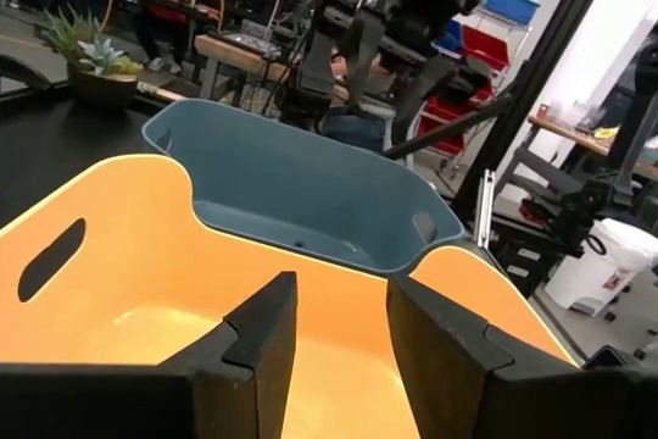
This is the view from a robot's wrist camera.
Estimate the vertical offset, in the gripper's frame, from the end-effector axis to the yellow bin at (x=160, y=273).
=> down 8.1 centimeters
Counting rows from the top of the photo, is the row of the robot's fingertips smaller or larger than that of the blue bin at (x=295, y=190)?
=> larger
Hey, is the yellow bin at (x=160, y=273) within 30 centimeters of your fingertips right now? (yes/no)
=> yes
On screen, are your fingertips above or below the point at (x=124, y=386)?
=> above
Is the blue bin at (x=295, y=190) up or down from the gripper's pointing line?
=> down
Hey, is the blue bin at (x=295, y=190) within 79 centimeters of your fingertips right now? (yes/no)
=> yes
